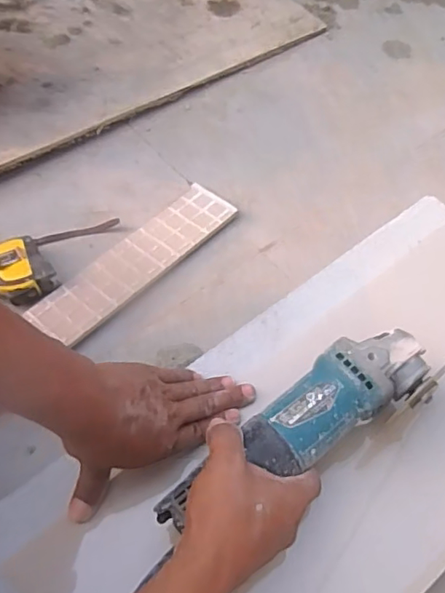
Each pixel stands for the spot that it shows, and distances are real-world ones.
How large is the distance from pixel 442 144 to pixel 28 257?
590mm

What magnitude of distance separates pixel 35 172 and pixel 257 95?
341 mm

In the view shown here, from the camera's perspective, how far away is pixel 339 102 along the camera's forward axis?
86.3cm

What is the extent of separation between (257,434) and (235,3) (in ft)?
2.689

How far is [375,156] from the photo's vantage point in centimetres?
80.4

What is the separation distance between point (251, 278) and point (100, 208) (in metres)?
0.219

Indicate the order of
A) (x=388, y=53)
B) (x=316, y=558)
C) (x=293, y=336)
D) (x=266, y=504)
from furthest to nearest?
(x=388, y=53), (x=293, y=336), (x=316, y=558), (x=266, y=504)

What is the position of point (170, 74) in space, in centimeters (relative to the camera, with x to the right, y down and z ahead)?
(-7.1, -32.2, 86.2)

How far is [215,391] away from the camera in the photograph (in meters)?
0.490

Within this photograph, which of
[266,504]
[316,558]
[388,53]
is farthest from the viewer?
[388,53]

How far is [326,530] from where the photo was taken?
0.483 meters

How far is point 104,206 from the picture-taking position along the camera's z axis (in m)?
0.742

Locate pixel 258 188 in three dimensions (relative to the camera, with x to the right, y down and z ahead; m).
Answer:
(0.053, -0.142, 0.773)

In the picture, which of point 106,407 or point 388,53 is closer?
point 106,407

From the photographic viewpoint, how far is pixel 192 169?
0.775 metres

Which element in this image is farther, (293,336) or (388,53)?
(388,53)

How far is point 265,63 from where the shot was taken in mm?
889

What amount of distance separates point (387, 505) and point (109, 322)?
0.357 metres

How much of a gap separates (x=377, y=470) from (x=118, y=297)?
0.341 metres

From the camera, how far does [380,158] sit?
31.58 inches

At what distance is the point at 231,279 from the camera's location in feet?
2.248

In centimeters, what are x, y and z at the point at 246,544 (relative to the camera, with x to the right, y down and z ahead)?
(1.6, 15.7, 33.6)

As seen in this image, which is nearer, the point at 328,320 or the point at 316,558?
the point at 316,558
